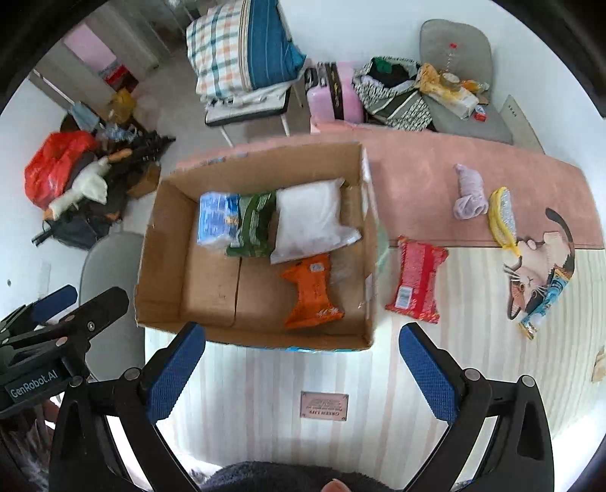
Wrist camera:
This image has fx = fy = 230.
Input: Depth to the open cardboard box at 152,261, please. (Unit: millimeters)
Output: 334 millimeters
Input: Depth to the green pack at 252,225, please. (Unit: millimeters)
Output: 348 millimeters
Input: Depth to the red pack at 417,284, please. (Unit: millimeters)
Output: 299 millimeters
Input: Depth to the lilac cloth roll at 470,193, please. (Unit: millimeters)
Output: 302 millimeters
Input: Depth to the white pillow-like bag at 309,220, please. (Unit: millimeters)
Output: 319 millimeters
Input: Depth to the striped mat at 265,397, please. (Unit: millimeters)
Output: 336 millimeters
